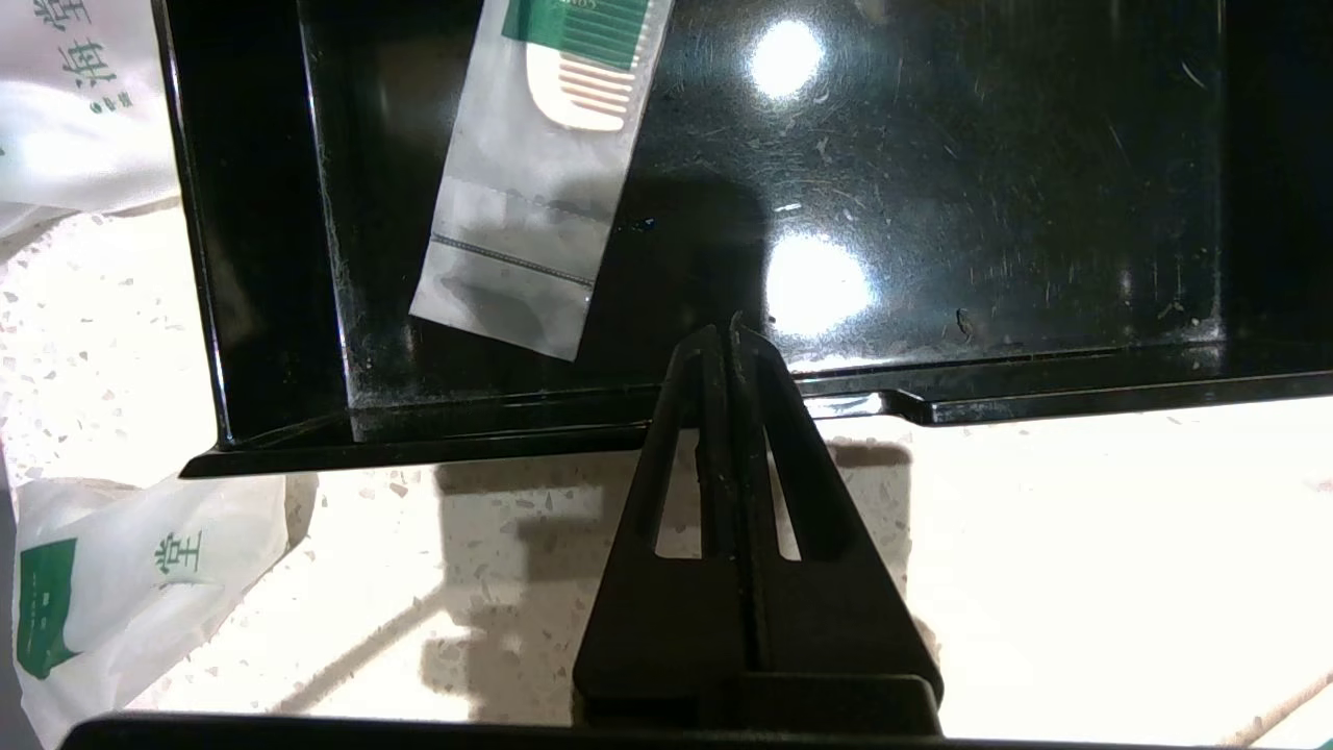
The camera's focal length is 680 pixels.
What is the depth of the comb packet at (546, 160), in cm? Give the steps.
Physical size ~ 4.0 cm
Edges: (452, 135), (624, 182)
Apparent size = sqrt((624 - 452)**2 + (182 - 135)**2) = 178 px
Depth = focal length * physical size / apparent size = 680 * 4.0 / 178 = 15.3 cm
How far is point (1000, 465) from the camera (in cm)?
16.1
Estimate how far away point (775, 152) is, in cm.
15.1
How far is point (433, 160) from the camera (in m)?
0.153
